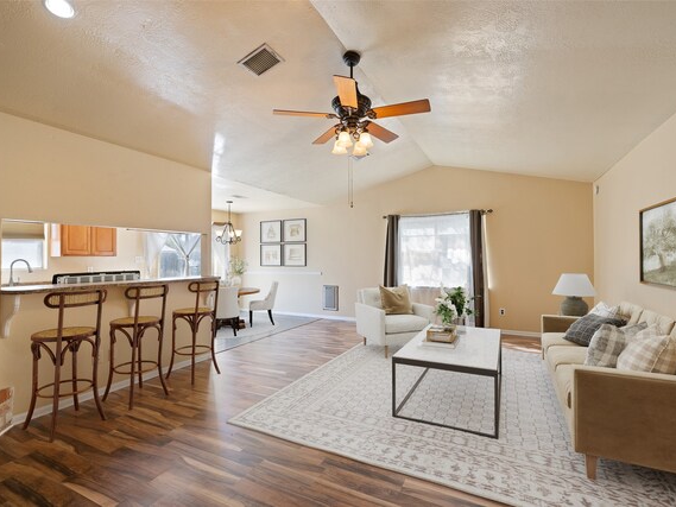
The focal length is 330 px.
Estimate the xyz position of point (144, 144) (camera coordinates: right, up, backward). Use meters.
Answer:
(-1.97, 1.11, -3.38)

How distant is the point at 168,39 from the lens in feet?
7.01

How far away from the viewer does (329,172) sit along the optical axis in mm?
5221

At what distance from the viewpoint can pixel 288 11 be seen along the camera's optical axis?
2.09m

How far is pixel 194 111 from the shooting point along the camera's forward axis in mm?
2973

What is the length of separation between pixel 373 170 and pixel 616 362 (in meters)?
4.16

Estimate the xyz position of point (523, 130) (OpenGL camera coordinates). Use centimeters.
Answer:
(197, 131, -342)

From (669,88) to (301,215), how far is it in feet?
19.8

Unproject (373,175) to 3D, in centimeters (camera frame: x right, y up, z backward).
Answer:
(63, 138, -574)

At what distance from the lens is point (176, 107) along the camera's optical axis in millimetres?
2877

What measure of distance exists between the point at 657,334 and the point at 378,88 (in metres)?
3.02

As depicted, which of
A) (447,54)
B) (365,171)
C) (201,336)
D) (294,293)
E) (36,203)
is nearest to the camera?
(447,54)

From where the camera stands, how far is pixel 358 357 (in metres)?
4.21

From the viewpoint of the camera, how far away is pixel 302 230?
732 centimetres

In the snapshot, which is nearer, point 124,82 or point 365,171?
point 124,82

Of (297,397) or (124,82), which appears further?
(297,397)

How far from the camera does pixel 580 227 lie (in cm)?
488

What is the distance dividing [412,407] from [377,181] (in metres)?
4.28

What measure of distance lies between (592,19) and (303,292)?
639 centimetres

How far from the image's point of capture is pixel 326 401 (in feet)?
9.62

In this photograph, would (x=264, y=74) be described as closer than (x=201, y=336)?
Yes

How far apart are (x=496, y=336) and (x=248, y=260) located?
20.1 feet

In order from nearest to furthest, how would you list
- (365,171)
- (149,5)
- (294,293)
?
(149,5), (365,171), (294,293)
